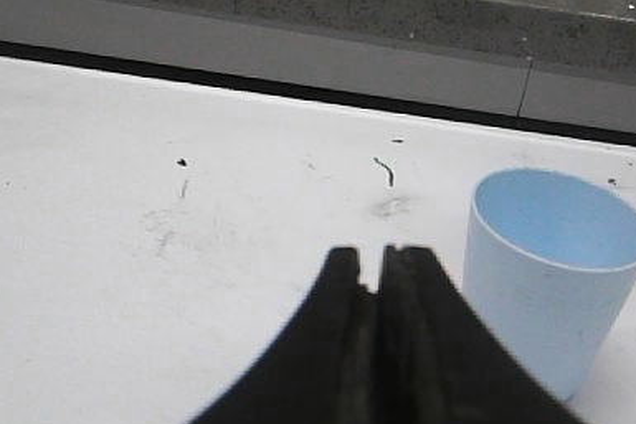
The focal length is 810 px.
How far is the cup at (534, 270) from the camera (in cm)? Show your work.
Real span ≈ 6.6 cm
Endpoints: (467, 236), (618, 312)
Apparent span = √((618 - 467)² + (312 - 236)²) = 169 px
Depth = focal length × real span / apparent span = 810 × 6.6 / 169 = 31.6 cm
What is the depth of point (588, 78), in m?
0.573
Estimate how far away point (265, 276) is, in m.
0.402
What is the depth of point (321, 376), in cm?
8.3
